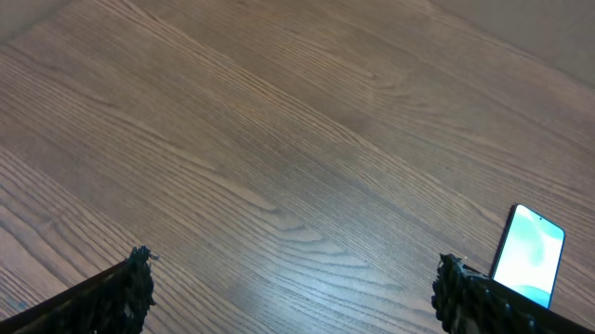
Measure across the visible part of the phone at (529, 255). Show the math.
True span ~ 8.2 cm
Opposite edges: (499, 246), (559, 264)
Span in the image = sqrt((559 - 499)**2 + (264 - 246)**2) = 63 px
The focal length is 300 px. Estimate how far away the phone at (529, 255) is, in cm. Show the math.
Depth = focal length * true span / span in the image = 300 * 8.2 / 63 = 39.0 cm
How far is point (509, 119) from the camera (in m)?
0.51
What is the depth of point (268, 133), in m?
0.43
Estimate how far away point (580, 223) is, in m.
0.44
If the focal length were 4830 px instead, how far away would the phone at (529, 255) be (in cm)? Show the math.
Depth = focal length * true span / span in the image = 4830 * 8.2 / 63 = 628.7 cm
